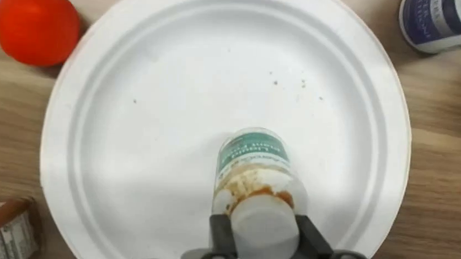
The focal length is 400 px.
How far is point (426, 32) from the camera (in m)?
0.218
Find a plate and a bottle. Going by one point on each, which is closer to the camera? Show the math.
Plate: at (158, 118), depth ≈ 25.3 cm
Bottle: at (254, 166), depth ≈ 17.6 cm
Comparison: 17.6 < 25.3
Closer: bottle
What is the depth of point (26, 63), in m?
0.228
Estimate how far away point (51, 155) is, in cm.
24.4
